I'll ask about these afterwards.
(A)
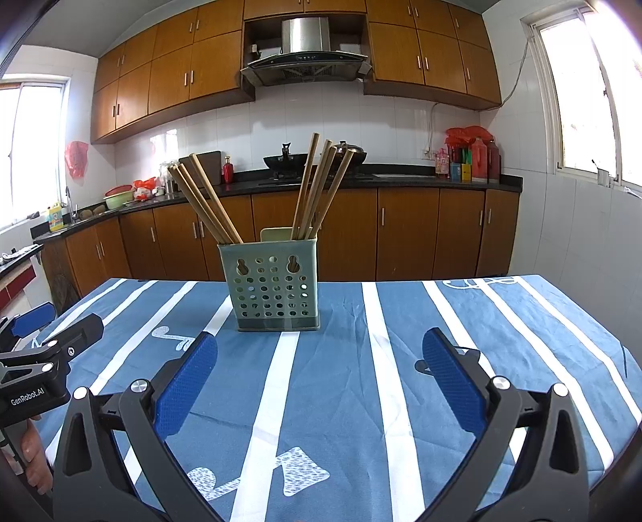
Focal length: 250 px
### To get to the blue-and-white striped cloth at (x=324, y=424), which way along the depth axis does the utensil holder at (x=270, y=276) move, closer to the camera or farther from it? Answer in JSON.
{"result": "closer"}

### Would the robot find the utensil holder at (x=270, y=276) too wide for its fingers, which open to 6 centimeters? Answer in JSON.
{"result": true}

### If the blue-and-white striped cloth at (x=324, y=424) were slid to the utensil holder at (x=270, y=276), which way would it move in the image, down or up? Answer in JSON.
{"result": "up"}

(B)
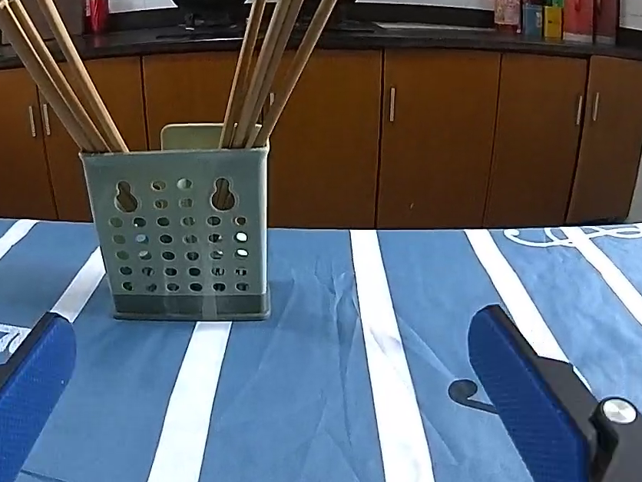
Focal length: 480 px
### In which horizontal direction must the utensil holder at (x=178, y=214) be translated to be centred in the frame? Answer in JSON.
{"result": "right"}

